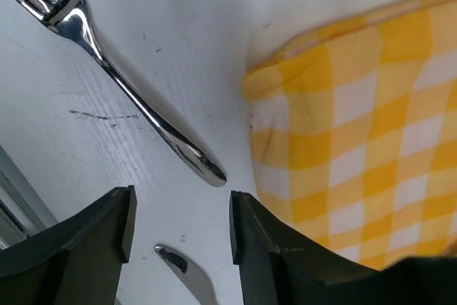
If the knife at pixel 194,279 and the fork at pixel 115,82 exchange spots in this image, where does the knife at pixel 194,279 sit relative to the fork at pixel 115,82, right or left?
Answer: left
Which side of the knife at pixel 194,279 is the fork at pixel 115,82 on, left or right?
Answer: left
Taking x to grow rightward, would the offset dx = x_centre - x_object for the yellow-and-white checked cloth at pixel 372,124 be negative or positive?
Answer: negative
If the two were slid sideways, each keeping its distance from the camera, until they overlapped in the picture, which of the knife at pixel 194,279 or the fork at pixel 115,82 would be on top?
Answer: the fork
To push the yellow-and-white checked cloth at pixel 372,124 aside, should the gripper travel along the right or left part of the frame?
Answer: right
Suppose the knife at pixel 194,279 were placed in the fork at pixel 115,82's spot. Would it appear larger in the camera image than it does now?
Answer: yes
